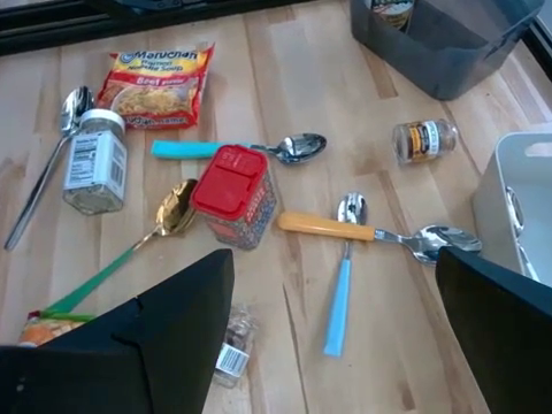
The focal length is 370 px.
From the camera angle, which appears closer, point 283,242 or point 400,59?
point 283,242

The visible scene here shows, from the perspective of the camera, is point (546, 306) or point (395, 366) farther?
point (395, 366)

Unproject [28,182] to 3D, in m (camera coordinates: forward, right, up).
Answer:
(0.443, -0.277, 0.028)

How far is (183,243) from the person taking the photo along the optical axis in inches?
15.17

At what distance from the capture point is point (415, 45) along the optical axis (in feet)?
1.309

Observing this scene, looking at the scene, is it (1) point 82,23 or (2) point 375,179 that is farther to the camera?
(1) point 82,23

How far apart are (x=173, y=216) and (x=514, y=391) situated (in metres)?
0.347

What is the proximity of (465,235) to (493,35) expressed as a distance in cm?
30.1

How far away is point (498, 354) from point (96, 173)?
38.7cm

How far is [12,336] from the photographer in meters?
0.364

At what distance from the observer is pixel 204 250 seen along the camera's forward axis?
37.9 cm

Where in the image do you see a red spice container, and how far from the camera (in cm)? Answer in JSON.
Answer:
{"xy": [235, 197], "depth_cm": 30.9}

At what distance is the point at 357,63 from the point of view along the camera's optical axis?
46.9 cm

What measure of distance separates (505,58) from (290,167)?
291mm

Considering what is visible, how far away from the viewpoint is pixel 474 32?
46.8 cm

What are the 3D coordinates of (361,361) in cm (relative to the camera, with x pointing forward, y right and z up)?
(31.4, 7.3, -13.2)

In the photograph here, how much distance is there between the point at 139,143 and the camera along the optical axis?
45.0 centimetres

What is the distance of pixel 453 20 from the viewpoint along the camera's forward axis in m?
0.483
